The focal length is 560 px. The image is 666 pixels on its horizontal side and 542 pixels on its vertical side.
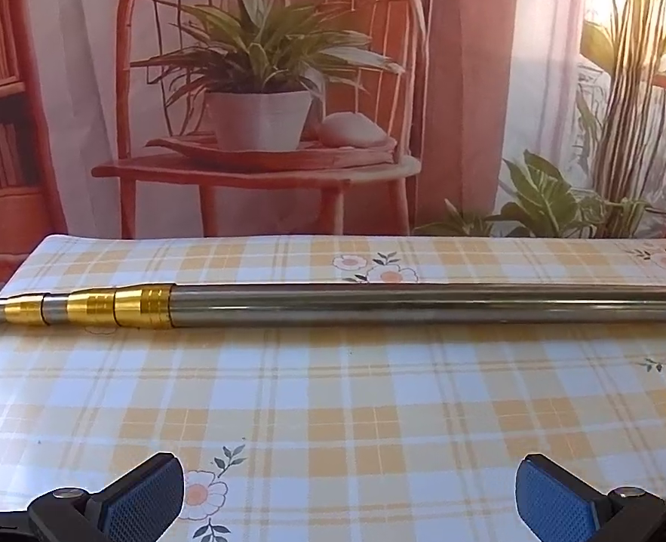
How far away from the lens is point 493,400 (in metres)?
0.308

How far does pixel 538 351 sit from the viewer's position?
1.133 ft

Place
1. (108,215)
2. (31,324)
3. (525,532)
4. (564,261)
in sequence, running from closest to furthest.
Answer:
(525,532) → (31,324) → (564,261) → (108,215)

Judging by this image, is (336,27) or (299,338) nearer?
(299,338)

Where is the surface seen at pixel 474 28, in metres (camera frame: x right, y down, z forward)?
(0.176, -0.311, 0.656)

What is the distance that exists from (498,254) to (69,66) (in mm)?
621

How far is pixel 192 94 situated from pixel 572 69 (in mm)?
503

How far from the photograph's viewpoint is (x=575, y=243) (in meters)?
0.491

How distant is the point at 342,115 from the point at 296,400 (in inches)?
19.73

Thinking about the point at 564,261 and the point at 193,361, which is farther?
the point at 564,261

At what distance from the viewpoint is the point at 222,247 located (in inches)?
18.89

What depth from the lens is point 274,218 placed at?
80.4 cm

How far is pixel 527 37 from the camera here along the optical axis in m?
0.654

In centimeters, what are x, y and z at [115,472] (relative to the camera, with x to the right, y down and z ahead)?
(-11.3, 10.2, 26.3)

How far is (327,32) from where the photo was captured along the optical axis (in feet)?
2.195

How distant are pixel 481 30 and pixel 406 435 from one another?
56.1 cm

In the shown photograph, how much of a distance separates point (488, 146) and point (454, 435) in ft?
1.784

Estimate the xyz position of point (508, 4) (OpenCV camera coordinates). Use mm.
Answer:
(217, -341, 633)

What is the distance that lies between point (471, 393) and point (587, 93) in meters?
0.547

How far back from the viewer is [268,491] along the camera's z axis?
0.256 metres

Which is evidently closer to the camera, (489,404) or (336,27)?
(489,404)

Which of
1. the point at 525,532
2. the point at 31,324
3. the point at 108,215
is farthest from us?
the point at 108,215

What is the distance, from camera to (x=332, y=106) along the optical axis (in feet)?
2.367
